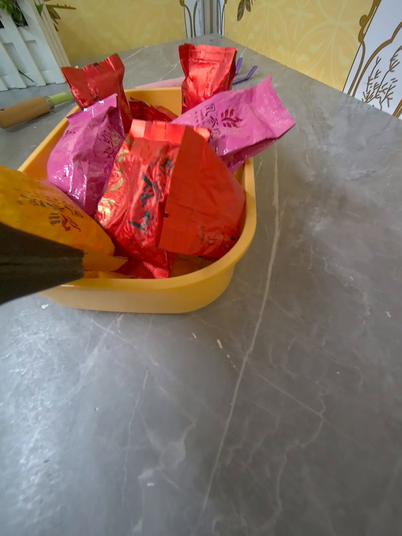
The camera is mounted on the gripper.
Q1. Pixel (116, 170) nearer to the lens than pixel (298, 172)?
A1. Yes.

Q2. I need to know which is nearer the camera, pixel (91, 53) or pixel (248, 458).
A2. Pixel (248, 458).

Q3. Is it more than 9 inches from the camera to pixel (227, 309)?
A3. No.

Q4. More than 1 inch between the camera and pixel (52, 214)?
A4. Yes.

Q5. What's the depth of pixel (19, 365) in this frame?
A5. 6.3 inches.

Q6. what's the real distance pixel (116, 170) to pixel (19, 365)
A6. 5.8 inches.

